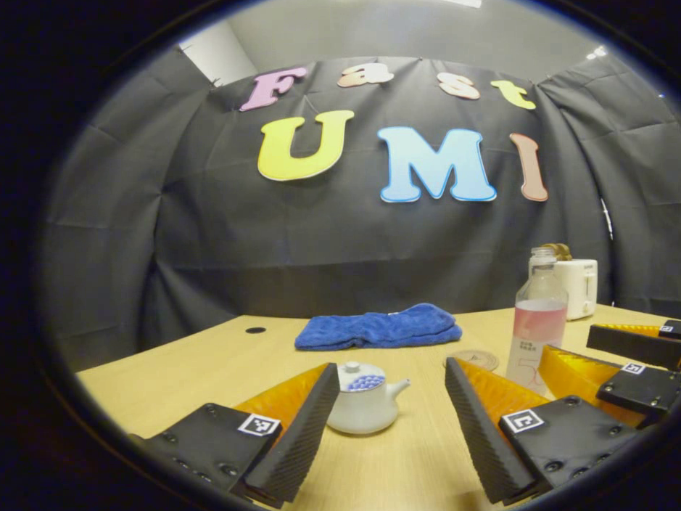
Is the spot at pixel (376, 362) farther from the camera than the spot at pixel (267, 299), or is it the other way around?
It's the spot at pixel (267, 299).
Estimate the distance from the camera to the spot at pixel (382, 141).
About 685mm from the camera.
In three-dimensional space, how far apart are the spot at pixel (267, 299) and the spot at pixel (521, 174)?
About 1006mm.
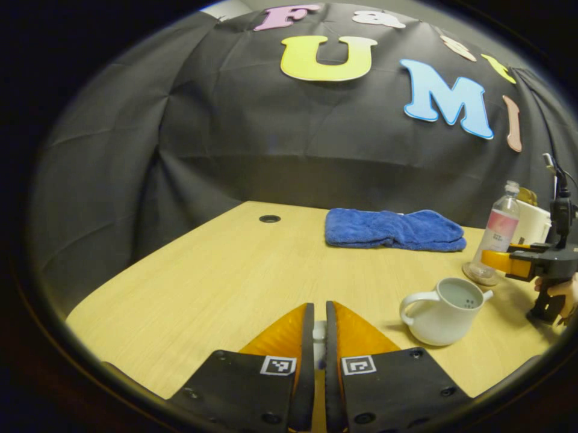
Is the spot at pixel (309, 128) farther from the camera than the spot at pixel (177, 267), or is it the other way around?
It's the spot at pixel (309, 128).
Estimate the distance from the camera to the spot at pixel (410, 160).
About 490mm from the camera.
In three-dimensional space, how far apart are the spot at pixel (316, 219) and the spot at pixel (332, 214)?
About 57mm.
